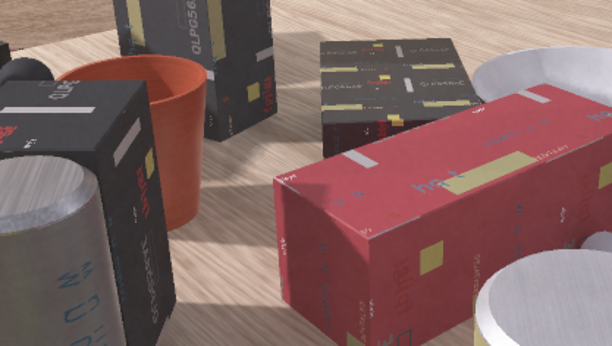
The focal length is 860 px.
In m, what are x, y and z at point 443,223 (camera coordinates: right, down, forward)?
(0.065, 0.024, 0.404)

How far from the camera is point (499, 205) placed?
425mm

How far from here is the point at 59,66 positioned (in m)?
0.820

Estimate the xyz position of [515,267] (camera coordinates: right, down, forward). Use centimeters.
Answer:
(7.1, 3.2, 28.9)

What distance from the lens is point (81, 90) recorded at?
409 mm

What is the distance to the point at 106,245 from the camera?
0.323 meters

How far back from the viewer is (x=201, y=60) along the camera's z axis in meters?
0.631

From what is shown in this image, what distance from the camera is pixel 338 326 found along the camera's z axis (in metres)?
0.426

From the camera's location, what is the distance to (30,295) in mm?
301

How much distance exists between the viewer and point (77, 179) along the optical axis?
312mm

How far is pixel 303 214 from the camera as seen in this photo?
42.2 cm

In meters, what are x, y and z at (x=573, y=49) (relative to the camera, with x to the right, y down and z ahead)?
(0.222, -0.104, 0.698)
